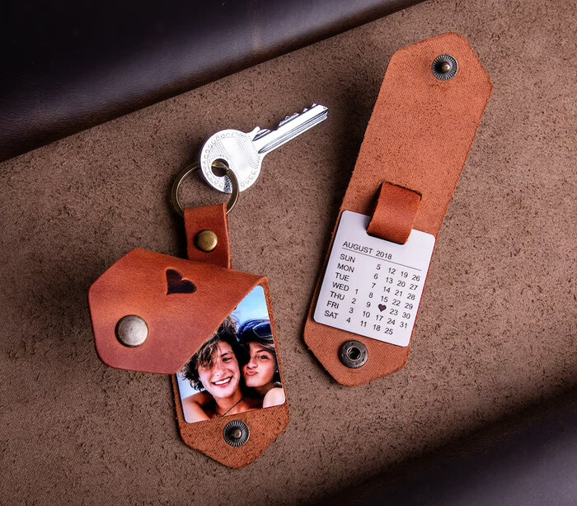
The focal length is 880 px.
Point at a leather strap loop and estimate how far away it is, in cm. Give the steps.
Position in the image: (394, 213)
Opposite edges: (386, 239), (402, 186)
Size in the image = sqrt((402 - 386)^2 + (239 - 186)^2) = 55 px
Real size ≈ 2.0 cm
Depth = focal length * real size / size in the image = 880 * 2.0 / 55 = 32.0 cm
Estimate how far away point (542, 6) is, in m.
0.351
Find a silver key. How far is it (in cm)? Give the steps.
Position in the image: (253, 147)
Opposite edges: (204, 173), (327, 109)
Size in the image = sqrt((327 - 204)^2 + (173 - 109)^2) = 139 px
Real size ≈ 5.2 cm
Depth = focal length * real size / size in the image = 880 * 5.2 / 139 = 32.9 cm
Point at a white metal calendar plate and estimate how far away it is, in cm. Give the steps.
Position in the image: (373, 281)
Opposite edges: (365, 336), (368, 217)
Size in the image = sqrt((368 - 365)^2 + (336 - 217)^2) = 119 px
Real size ≈ 4.4 cm
Depth = focal length * real size / size in the image = 880 * 4.4 / 119 = 32.5 cm
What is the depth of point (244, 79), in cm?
33.5
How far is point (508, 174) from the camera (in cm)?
34.2
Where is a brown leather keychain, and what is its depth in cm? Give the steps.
Position in the image: (396, 209)
Opposite edges: (339, 382), (452, 33)
Size in the image = sqrt((452 - 339)^2 + (382 - 33)^2) = 367 px
Real size ≈ 13.7 cm
Depth = focal length * real size / size in the image = 880 * 13.7 / 367 = 32.9 cm
